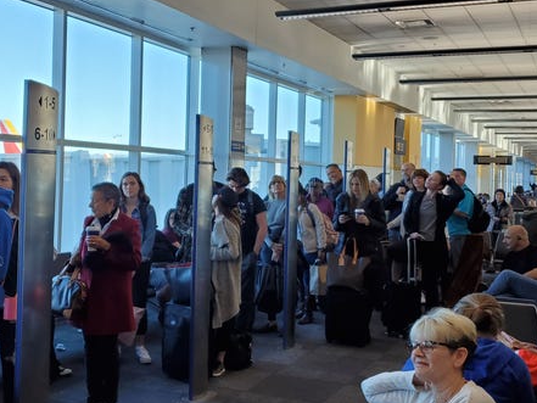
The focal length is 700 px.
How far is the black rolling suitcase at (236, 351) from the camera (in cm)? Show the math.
Opposite edges: (238, 331), (238, 371)
Actual size ≈ 30.3 cm
Size in the image = 371 - 331 = 40 px
Depth = focal length * actual size / size in the image = 700 * 30.3 / 40 = 530.2 cm
